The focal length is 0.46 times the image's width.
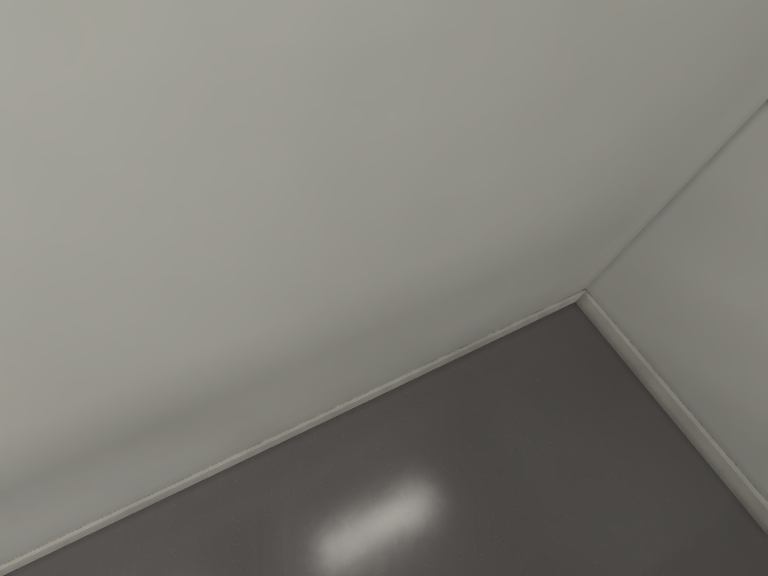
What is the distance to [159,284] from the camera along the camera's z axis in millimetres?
494

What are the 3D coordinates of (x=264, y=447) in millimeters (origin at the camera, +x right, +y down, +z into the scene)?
(-453, 604, 1387)

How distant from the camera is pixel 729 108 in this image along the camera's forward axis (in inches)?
32.42

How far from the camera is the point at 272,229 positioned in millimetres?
504

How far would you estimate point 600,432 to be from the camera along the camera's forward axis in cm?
145.4

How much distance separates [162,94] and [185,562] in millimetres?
1528

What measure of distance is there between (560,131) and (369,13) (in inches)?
16.33

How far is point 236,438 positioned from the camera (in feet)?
3.910

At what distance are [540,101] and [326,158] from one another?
12.98 inches

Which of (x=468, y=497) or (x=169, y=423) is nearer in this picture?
(x=169, y=423)

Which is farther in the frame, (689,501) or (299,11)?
(689,501)

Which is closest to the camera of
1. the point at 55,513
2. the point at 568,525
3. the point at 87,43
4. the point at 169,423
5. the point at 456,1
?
the point at 87,43

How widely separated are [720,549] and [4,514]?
2.137 metres

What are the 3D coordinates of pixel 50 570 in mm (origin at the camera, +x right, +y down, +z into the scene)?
(-1131, 958, 1242)

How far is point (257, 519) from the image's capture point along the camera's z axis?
1.313m

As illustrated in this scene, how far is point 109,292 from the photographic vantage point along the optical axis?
18.39 inches

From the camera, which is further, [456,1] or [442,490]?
[442,490]

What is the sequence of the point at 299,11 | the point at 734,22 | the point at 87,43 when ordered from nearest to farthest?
the point at 87,43 < the point at 299,11 < the point at 734,22

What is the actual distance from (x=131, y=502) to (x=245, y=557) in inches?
17.05

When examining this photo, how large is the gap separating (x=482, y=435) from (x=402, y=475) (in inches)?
13.78

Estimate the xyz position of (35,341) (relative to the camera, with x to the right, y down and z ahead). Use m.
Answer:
(-0.456, 0.070, 0.479)

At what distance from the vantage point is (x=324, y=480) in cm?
137.3

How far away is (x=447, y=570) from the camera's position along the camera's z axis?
4.065 ft
